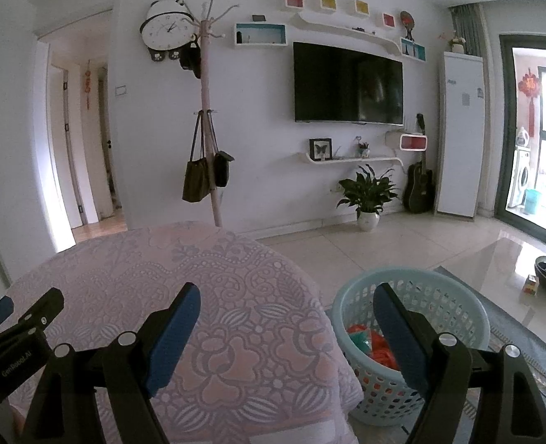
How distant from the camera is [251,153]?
1788 mm

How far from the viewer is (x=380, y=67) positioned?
1741 millimetres

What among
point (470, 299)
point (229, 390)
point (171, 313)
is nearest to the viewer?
point (171, 313)

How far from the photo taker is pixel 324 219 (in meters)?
2.14

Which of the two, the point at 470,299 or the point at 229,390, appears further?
the point at 470,299

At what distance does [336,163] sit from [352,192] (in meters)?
0.27

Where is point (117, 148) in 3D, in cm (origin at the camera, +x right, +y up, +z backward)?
(-111.0, 51.9, -151.1)

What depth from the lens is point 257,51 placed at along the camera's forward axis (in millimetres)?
1511

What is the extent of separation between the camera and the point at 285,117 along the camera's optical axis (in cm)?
175.5

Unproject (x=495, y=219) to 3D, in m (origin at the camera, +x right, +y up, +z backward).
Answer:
(2.455, 0.033, -2.017)

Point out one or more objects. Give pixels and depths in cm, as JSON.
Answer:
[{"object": "potted plant", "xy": [368, 198], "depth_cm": 190.9}, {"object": "glossy low table", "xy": [496, 284], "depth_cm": 69.1}, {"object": "light-blue plastic basket", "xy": [455, 297], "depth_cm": 35.0}, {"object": "wall TV", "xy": [347, 82], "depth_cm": 172.9}]

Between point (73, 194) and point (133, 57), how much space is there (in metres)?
2.17

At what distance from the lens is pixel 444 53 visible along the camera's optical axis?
5.281 ft

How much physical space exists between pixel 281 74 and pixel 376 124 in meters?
0.95

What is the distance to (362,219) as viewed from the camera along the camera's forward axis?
2007 millimetres

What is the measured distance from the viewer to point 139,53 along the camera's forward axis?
1.30 meters

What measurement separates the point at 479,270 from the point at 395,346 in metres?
1.10

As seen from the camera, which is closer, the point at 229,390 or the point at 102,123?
the point at 229,390
